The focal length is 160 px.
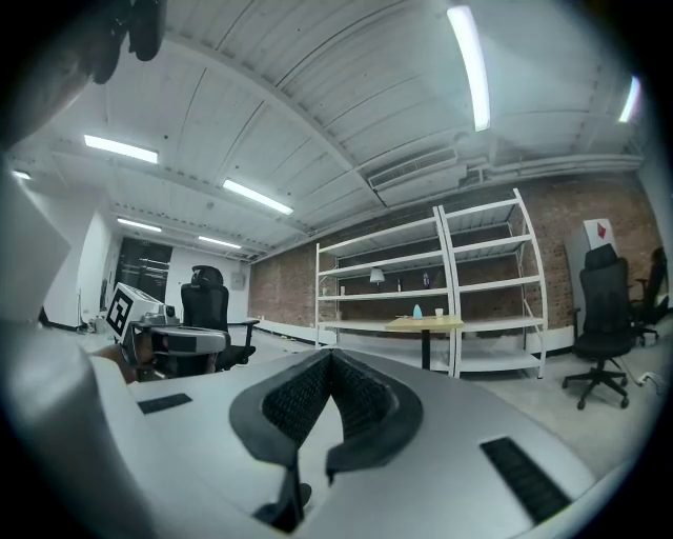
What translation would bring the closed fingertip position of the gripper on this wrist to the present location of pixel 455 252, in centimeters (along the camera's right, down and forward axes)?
(132.1, -25.2, 135.3)

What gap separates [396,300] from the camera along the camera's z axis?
7.898 ft

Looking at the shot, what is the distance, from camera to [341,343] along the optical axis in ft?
9.398

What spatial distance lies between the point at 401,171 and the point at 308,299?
3.081 metres

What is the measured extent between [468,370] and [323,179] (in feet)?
10.447

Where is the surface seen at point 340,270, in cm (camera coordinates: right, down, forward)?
(9.9, -0.9, 241.2)

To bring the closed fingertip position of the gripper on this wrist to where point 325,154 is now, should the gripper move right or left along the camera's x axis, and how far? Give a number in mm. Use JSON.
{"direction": "left", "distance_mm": 105}

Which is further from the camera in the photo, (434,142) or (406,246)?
(406,246)

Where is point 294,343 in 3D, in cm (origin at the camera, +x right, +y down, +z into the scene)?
(-87.2, 164.9, 335.0)

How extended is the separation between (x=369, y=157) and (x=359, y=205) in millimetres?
1194

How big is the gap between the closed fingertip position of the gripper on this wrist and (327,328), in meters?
3.202

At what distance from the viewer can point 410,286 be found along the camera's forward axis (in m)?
2.319

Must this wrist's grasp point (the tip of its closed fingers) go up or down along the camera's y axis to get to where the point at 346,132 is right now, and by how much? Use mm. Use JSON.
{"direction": "up", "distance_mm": 1723}

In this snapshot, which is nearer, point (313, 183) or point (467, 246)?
point (467, 246)

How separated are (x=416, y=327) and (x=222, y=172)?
3195 mm

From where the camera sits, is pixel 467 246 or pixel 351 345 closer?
pixel 467 246

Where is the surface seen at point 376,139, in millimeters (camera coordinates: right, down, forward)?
(549, -1664, 1643)

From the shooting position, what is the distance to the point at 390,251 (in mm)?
2598

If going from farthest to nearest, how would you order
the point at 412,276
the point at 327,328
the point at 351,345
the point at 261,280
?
the point at 261,280 → the point at 327,328 → the point at 351,345 → the point at 412,276

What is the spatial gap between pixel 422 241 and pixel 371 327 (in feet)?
5.019

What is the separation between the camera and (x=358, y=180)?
2158 millimetres

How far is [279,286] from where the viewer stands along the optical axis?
14.646 feet

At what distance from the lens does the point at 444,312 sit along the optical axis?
6.354 ft

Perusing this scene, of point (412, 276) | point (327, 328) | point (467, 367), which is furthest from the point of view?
point (327, 328)

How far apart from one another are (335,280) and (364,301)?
0.735 metres

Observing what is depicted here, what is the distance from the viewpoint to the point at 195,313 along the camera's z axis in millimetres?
903

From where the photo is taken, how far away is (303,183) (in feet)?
7.995
